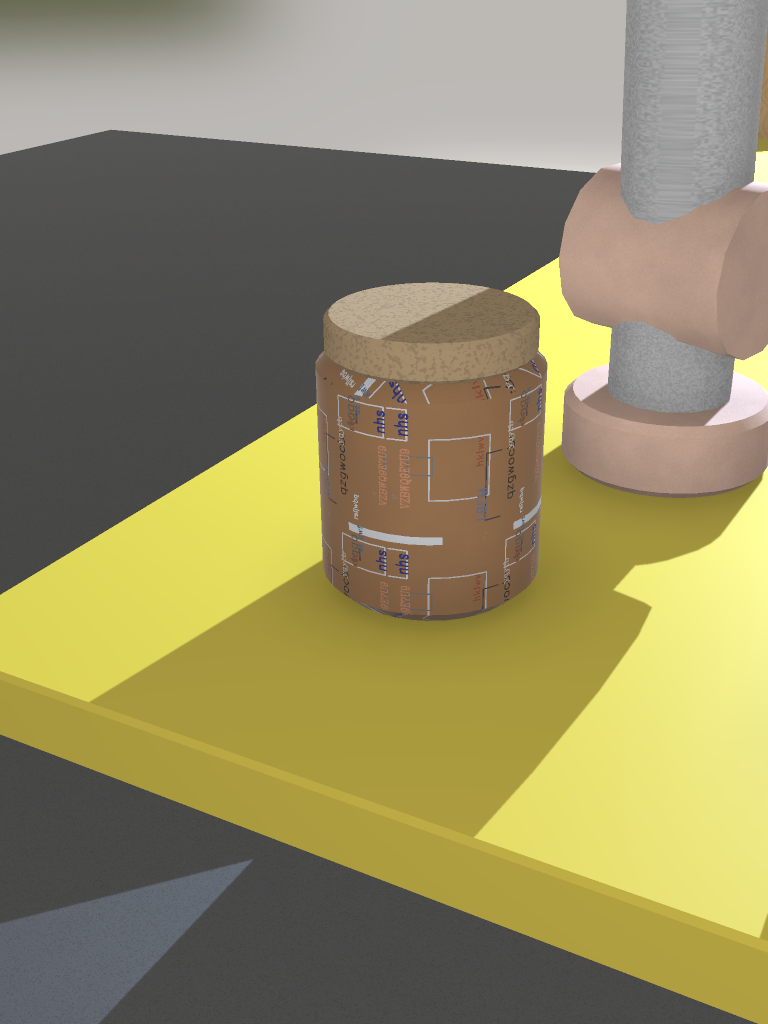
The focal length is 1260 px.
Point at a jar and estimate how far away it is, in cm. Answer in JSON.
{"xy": [431, 448], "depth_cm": 44.1}
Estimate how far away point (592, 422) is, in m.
0.576
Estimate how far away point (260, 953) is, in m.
1.358
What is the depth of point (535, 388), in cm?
45.3
